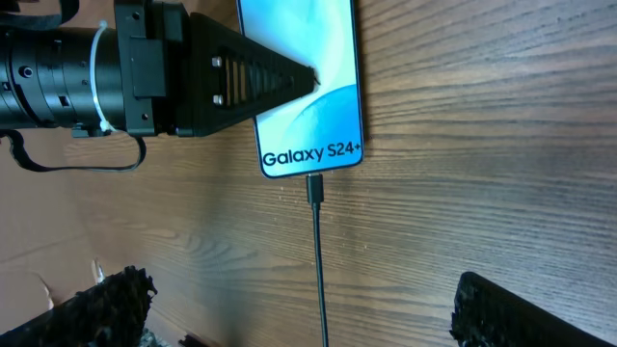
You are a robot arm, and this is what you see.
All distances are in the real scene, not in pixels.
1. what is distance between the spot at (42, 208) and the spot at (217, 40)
I'd say 31.3in.
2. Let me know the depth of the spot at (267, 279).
About 14.3in from the camera.
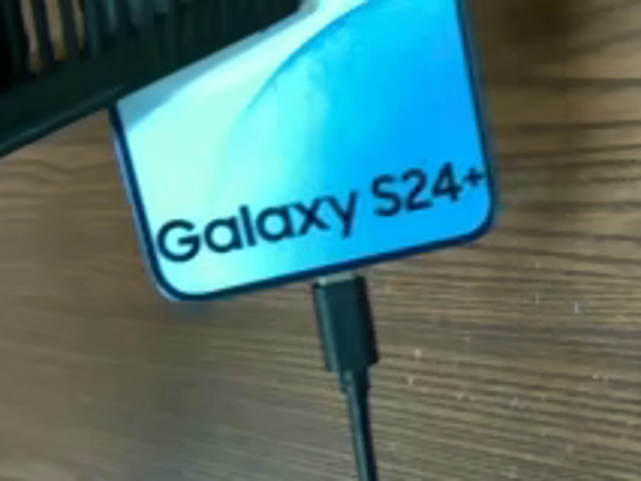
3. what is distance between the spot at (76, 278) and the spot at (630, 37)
I'd say 11.8in.
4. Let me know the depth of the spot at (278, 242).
About 8.0in from the camera.
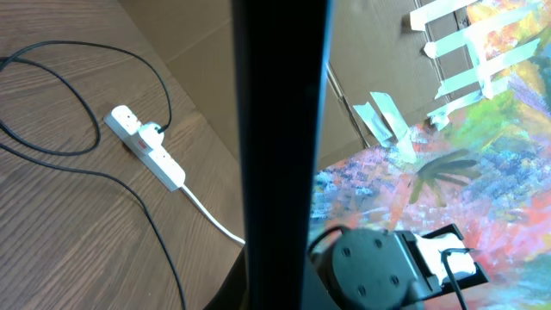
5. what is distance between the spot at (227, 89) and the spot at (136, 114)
I'd say 14.2in.
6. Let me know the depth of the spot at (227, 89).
About 36.6in from the camera.
